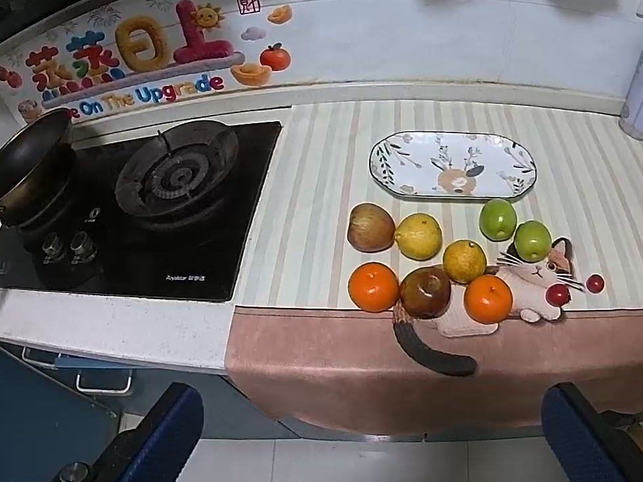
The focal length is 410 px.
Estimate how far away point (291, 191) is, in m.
0.678
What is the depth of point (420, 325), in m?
0.530
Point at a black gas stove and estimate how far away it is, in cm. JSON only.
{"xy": [151, 216], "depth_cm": 61.4}
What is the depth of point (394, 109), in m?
0.790
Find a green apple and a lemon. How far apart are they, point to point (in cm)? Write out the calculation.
Green apple: at (496, 216), depth ≈ 56.6 cm
Lemon: at (418, 237), depth ≈ 54.2 cm
Offset across the image ≈ 12.0 cm
Depth offset = 56.6 - 54.2 = 2.4 cm
Straight-line distance = √(offset across the image² + depth offset²) = √(12.0² + 2.4²) = 12.2 cm
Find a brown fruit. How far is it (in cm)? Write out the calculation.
Pixel: (370, 231)
Edge pixels: (347, 227), (394, 227)
Size in pixels = 394 - 347 = 47 px
Actual size ≈ 6.5 cm
Depth = focal length · actual size / size in pixels = 410 · 6.5 / 47 = 56.7 cm
